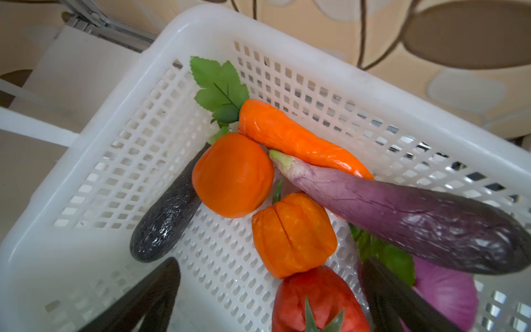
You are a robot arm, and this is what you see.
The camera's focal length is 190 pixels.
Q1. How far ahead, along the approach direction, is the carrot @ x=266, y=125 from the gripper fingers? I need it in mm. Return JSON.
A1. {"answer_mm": 101}

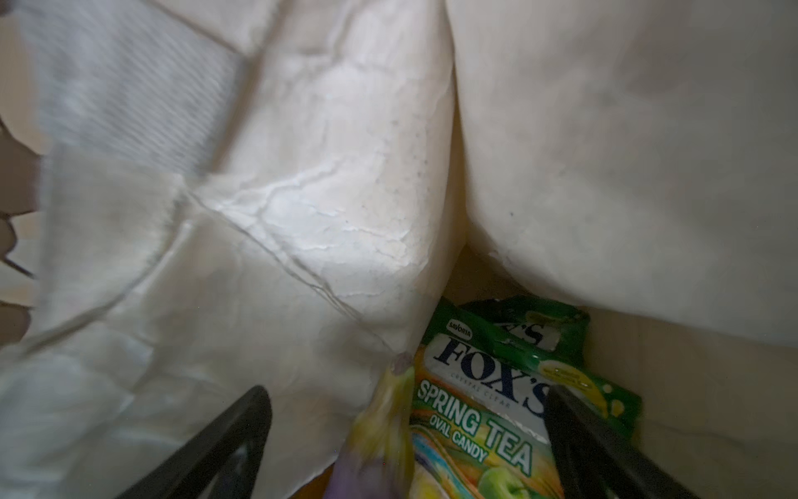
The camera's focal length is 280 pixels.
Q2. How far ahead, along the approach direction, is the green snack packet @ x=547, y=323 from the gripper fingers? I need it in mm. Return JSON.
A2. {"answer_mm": 80}

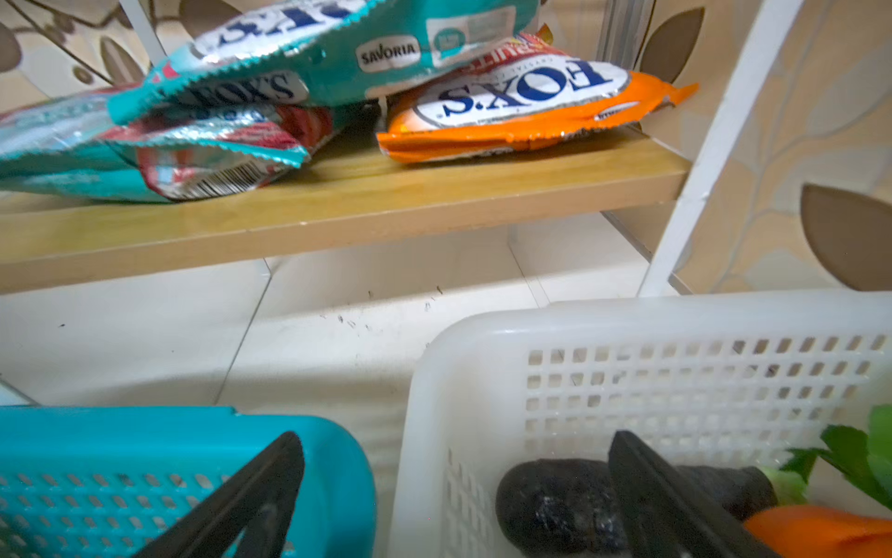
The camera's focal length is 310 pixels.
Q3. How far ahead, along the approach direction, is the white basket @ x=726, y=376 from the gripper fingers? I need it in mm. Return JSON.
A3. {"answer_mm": 51}

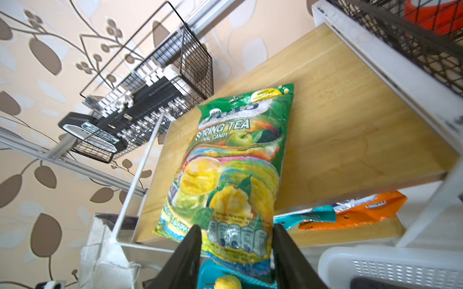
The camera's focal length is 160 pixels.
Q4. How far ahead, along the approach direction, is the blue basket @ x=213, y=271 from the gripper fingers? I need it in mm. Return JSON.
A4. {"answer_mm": 146}

